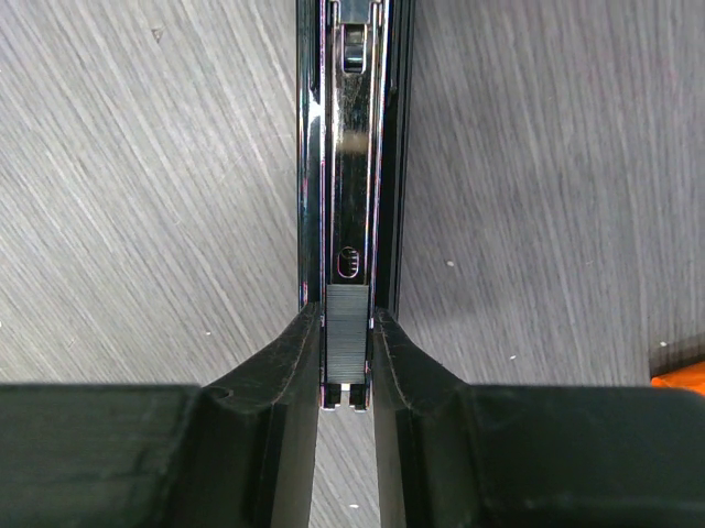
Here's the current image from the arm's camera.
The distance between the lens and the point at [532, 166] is 139 millimeters.
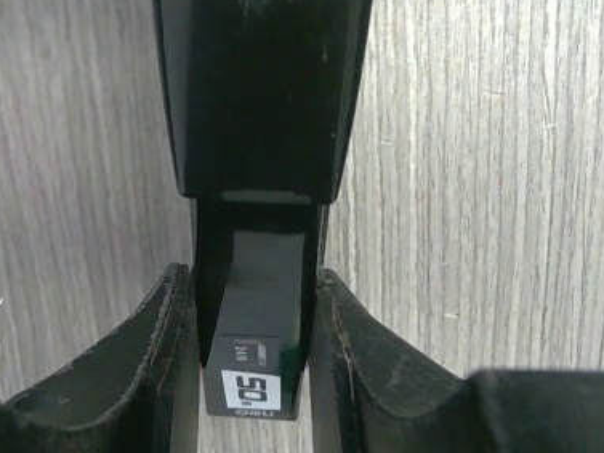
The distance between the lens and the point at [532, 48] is 162 millimeters.
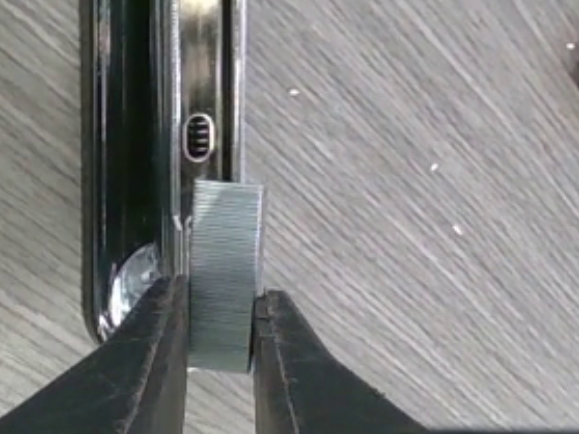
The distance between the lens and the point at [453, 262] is 242 millimeters.
